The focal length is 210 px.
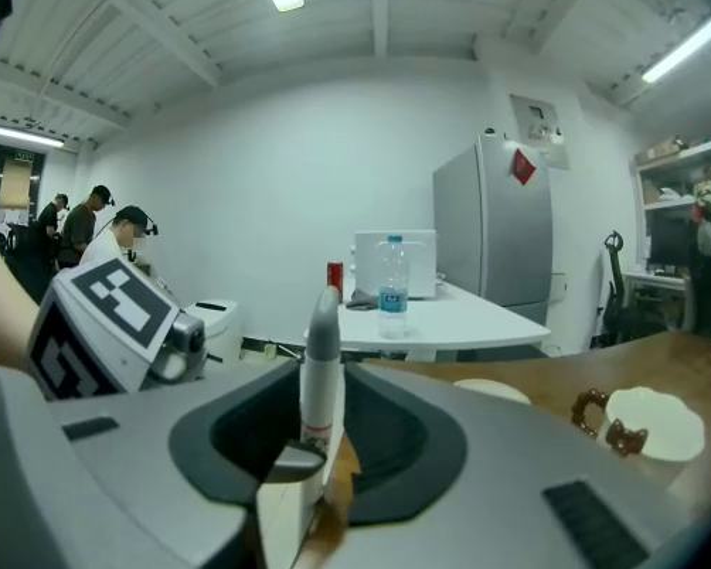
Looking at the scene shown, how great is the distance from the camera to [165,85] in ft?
3.96

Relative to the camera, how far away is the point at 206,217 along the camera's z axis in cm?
163.9

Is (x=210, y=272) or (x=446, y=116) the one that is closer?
(x=446, y=116)

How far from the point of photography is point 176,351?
0.11 m

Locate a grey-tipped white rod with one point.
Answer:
(319, 375)

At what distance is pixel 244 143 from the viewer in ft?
4.93

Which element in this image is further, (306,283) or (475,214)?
(306,283)

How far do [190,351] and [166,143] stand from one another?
292.9cm

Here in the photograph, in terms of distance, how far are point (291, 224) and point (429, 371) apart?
152.1cm

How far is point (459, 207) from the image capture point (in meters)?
1.14

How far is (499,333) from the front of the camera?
19.26 inches

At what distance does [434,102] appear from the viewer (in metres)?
1.38

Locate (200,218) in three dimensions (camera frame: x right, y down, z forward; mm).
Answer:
(-1472, -601, 1645)

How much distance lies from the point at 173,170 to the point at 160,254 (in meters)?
0.94

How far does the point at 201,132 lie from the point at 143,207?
1.16 meters

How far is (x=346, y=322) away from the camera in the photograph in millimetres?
587

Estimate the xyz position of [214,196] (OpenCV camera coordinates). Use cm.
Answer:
(-129.6, -80.1, 160.0)

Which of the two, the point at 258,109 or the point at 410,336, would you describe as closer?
the point at 410,336
